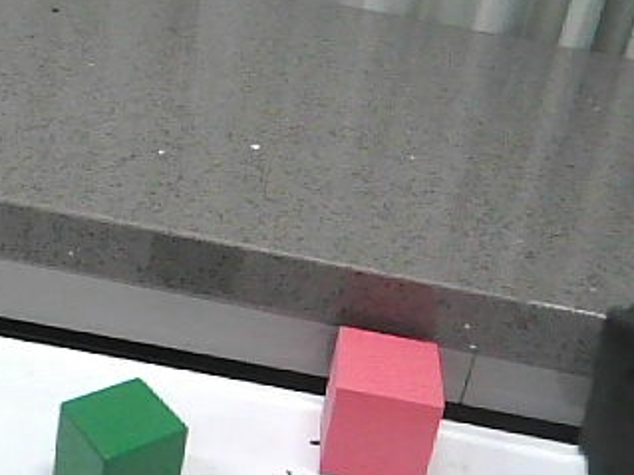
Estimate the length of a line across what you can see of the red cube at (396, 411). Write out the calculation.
True size: about 6.2 cm
Endpoints: (327, 398), (440, 420)
Size in the image = sqrt((440 - 327)^2 + (420 - 398)^2) = 115 px
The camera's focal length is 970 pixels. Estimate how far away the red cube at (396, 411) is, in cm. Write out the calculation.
Depth = focal length * true size / size in the image = 970 * 6.2 / 115 = 52.3 cm
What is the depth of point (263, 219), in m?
0.619
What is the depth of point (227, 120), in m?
0.764
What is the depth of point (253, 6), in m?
1.087
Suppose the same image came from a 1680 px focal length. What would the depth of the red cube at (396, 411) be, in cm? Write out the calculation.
Depth = focal length * true size / size in the image = 1680 * 6.2 / 115 = 90.6 cm
